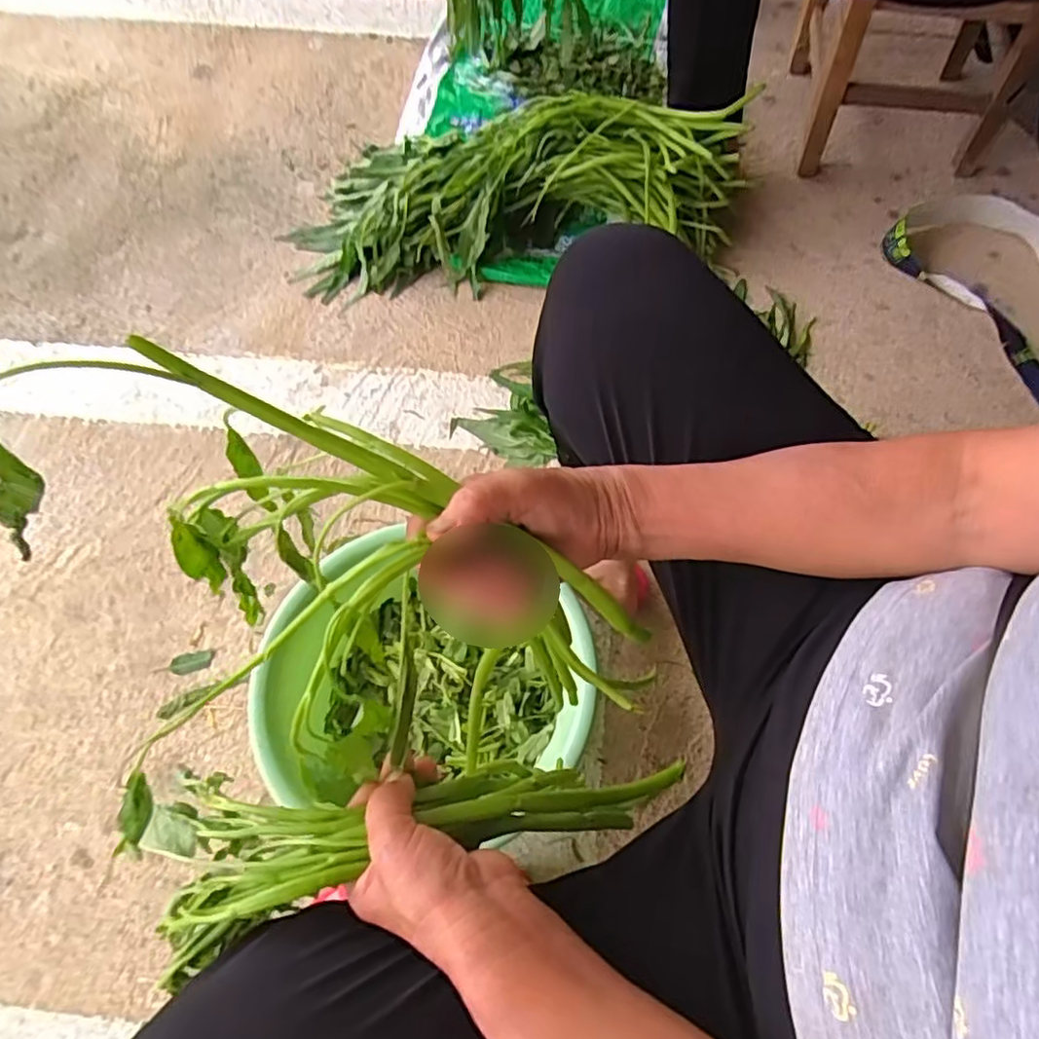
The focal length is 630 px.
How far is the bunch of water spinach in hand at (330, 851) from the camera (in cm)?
41.5
